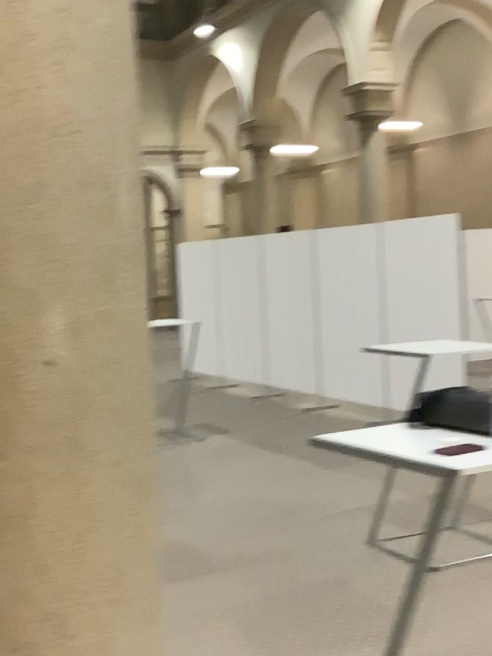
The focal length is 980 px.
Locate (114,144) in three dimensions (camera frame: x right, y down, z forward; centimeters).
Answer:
(-25, -35, 184)

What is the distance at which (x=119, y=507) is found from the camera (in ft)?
6.36

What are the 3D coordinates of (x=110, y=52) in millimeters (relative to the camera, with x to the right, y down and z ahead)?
(-255, -517, 1828)

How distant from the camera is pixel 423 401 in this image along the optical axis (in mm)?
2921

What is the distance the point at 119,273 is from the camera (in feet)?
6.15

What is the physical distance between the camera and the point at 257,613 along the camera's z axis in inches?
174

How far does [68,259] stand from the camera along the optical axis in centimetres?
186

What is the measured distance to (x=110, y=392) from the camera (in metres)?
1.89

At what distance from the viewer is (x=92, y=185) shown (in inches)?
72.8

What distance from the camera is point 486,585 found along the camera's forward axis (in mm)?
4670

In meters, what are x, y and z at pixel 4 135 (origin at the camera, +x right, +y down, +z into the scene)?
(-0.46, -0.37, 1.85)

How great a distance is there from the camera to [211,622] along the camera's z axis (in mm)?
4337
